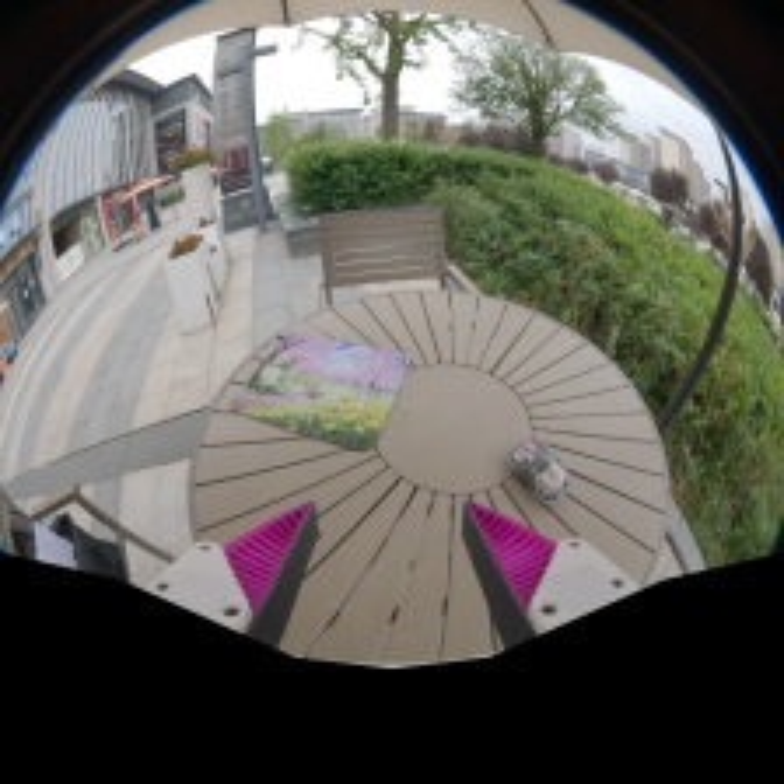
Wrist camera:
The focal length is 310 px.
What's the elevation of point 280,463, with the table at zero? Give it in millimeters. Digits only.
0

